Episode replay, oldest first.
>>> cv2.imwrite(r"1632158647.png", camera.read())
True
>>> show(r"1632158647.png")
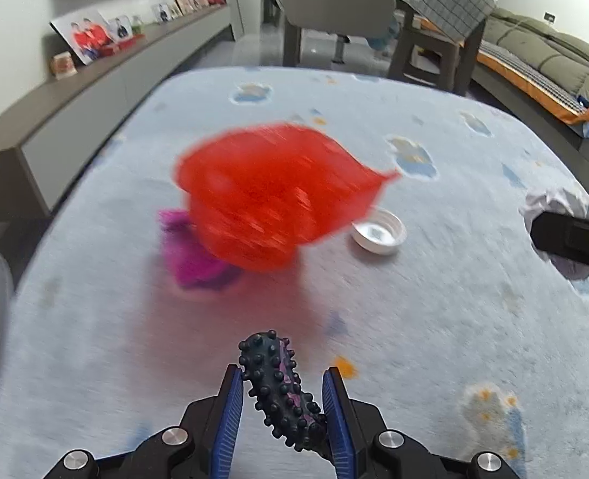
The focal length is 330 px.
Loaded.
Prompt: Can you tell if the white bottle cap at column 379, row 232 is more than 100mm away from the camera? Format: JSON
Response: {"value": true}

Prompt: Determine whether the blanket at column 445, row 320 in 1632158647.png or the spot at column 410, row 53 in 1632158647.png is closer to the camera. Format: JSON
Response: {"value": "blanket at column 445, row 320 in 1632158647.png"}

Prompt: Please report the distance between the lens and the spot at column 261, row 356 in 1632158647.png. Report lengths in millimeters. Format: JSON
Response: {"value_mm": 112}

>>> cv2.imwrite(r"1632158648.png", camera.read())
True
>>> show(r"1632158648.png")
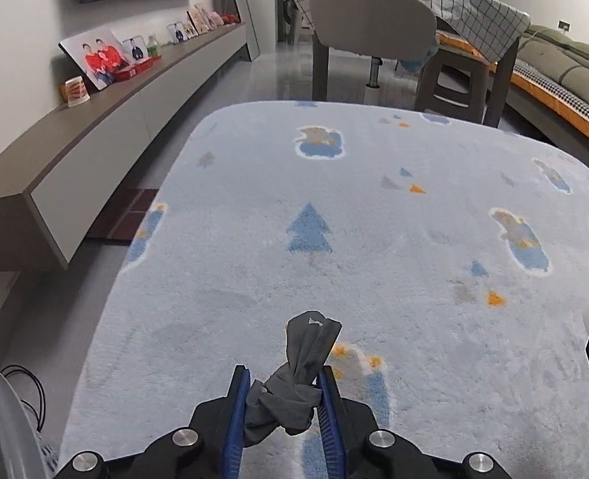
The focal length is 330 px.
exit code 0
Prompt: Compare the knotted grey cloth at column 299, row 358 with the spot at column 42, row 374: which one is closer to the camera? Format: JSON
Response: {"value": "knotted grey cloth at column 299, row 358"}

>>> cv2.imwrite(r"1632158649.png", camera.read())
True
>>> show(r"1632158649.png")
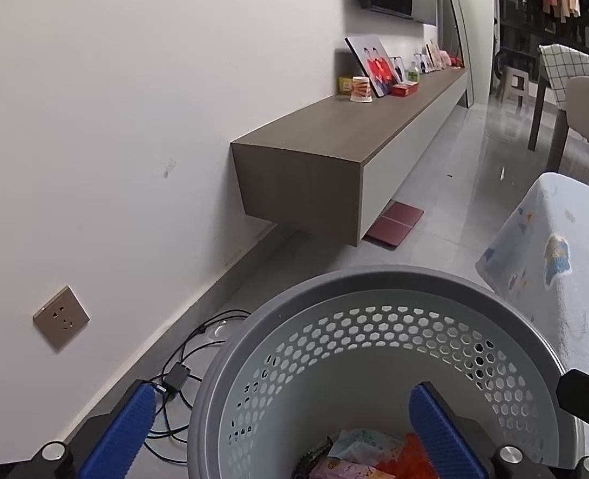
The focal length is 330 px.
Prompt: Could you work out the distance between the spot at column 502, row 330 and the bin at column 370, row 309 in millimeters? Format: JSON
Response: {"value_mm": 117}

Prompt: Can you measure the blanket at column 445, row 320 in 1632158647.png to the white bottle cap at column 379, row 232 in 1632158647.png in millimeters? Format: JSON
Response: {"value_mm": 81}

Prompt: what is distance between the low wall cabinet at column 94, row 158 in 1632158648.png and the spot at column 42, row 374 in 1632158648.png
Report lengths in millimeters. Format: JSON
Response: {"value_mm": 521}

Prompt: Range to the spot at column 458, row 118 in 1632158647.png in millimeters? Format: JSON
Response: {"value_mm": 450}

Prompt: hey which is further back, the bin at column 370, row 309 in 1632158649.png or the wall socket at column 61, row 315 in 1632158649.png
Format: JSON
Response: {"value": "wall socket"}

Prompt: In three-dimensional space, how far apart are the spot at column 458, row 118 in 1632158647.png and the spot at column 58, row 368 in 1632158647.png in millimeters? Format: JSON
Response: {"value_mm": 564}

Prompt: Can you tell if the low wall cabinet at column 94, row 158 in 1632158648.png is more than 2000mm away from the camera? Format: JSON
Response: {"value": false}

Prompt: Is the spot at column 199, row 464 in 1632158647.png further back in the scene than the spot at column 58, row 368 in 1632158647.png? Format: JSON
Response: {"value": false}

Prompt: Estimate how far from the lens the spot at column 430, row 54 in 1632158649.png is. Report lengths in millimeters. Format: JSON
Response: {"value_mm": 1819}

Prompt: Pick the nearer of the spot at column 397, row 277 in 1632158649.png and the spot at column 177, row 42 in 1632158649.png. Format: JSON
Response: {"value": "spot at column 397, row 277 in 1632158649.png"}

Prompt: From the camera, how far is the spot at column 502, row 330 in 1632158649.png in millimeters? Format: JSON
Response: {"value_mm": 220}

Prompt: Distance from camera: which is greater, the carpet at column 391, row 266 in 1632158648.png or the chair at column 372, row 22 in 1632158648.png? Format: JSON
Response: {"value": "chair"}

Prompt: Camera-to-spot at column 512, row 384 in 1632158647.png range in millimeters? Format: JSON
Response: {"value_mm": 161}

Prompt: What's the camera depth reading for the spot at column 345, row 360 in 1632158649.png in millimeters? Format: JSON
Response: {"value_mm": 301}

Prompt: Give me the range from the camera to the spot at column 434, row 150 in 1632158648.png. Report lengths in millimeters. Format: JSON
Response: {"value_mm": 372}

